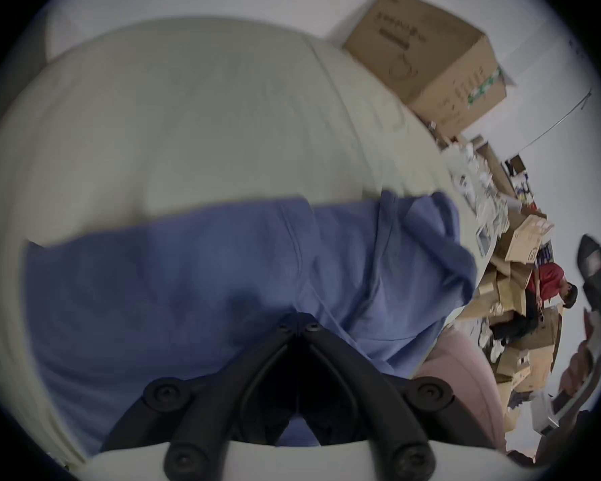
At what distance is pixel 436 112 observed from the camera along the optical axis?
54.4 centimetres

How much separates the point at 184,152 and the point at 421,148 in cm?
49.2

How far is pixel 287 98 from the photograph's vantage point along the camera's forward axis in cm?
20.9

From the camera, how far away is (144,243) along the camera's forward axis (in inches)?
3.84

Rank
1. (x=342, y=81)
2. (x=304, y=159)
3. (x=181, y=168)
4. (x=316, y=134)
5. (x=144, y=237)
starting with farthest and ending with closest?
1. (x=342, y=81)
2. (x=316, y=134)
3. (x=304, y=159)
4. (x=181, y=168)
5. (x=144, y=237)

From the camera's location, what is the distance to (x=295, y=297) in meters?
0.132

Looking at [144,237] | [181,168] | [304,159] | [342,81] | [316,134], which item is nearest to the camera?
[144,237]

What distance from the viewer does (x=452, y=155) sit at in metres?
0.451

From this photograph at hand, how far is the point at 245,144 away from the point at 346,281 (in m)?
0.149

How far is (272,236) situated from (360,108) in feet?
1.042

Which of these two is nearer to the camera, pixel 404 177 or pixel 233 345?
pixel 233 345

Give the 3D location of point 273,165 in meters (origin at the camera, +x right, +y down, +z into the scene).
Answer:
(-0.024, -0.066, 0.159)

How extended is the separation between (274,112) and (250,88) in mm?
59

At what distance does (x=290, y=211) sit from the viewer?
15.0 centimetres

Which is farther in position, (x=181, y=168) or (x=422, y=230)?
(x=422, y=230)

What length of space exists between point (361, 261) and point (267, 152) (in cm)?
12.8

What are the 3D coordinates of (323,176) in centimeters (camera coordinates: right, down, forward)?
(2.2, -6.3, 17.9)

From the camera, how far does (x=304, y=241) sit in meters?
0.146

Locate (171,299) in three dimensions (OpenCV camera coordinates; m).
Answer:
(-0.082, 0.038, 0.100)

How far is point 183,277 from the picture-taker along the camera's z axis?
0.349ft

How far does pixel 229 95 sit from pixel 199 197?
0.147 meters

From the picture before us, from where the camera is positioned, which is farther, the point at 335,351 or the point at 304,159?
the point at 304,159

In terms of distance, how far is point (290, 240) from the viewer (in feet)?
0.464
